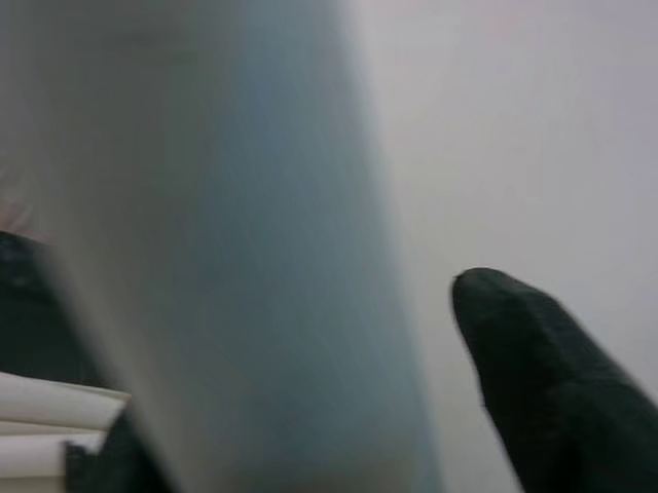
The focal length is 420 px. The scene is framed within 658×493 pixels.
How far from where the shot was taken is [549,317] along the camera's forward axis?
0.231 feet

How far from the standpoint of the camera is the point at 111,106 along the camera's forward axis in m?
0.064

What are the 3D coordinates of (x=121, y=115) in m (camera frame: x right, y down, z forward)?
(-0.032, -0.020, 0.063)

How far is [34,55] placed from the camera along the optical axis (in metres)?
0.068

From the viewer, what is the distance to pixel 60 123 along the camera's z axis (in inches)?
2.99

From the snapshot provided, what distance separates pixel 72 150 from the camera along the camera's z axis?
7.8 cm

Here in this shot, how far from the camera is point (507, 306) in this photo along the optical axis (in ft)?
0.255

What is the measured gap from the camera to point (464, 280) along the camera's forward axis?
93 mm

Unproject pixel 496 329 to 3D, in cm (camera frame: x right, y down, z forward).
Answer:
(3.0, 1.5, 7.7)

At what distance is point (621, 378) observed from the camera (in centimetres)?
6.1

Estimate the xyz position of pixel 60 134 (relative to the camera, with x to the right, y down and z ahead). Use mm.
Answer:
(-53, -22, 79)

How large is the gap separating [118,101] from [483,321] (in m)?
0.074

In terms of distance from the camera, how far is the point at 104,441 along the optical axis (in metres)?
0.067
